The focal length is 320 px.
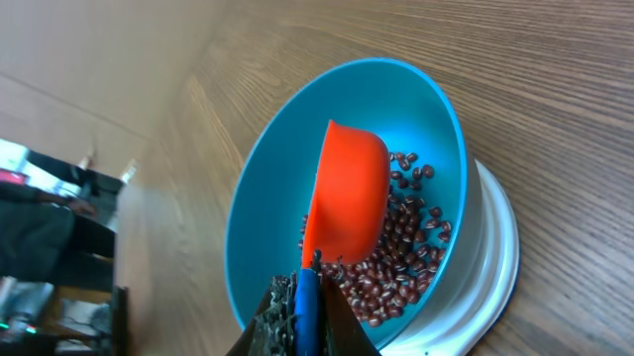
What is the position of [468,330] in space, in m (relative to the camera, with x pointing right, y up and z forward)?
(0.083, -0.083, 0.171)

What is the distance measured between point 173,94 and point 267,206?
759mm

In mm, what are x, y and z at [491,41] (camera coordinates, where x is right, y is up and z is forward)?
(140, 107, 252)

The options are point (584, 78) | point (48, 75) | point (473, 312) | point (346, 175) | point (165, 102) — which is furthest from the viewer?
point (165, 102)

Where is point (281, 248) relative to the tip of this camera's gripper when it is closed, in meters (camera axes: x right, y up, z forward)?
(-0.024, -0.019, 0.146)

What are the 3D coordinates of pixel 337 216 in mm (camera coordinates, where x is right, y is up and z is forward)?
(9, -15, 121)

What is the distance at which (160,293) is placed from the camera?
50.2 centimetres

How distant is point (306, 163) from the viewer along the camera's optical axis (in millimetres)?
255

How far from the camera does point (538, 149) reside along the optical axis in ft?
0.657

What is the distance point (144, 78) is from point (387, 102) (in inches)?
31.91

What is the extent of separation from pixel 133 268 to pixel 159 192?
0.158m

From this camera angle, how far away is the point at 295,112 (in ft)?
0.756

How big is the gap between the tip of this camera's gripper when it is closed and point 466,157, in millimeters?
74

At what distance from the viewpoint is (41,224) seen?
1.810 m

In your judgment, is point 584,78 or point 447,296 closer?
point 447,296

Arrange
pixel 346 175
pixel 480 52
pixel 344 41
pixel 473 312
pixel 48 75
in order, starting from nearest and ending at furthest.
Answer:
pixel 346 175 < pixel 473 312 < pixel 480 52 < pixel 344 41 < pixel 48 75

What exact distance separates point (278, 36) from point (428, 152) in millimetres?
421

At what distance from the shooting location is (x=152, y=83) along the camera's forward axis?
83.5cm

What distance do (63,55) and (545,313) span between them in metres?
0.950

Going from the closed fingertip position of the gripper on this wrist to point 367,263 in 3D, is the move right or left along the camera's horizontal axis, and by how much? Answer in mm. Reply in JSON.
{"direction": "right", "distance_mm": 32}

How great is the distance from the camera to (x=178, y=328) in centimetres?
42.5

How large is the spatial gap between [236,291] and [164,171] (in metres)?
0.582

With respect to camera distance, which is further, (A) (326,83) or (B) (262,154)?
(B) (262,154)

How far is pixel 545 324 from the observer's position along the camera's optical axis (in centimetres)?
16.8

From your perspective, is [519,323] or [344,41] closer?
[519,323]

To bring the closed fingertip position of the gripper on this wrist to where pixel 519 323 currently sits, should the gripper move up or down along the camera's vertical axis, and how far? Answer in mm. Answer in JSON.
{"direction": "down", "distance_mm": 46}

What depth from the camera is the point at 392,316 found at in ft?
0.580
